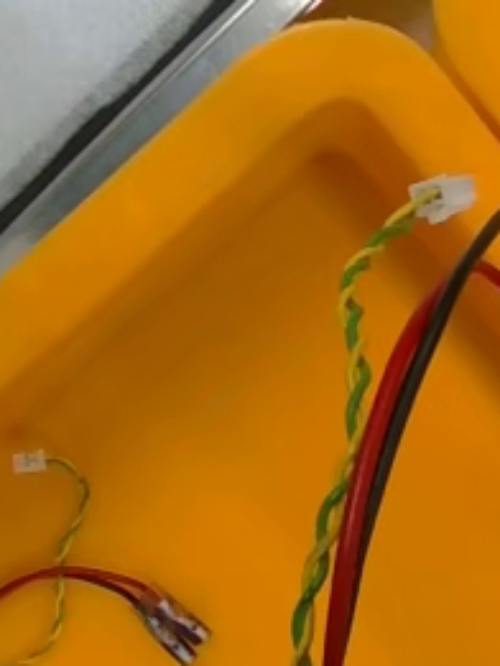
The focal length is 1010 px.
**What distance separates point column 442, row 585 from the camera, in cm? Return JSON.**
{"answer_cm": 27}

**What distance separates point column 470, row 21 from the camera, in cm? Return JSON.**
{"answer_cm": 19}

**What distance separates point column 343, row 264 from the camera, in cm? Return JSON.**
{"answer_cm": 26}

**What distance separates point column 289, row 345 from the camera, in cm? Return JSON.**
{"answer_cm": 27}

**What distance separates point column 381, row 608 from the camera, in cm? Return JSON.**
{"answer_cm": 27}

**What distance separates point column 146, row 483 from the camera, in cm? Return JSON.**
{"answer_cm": 27}

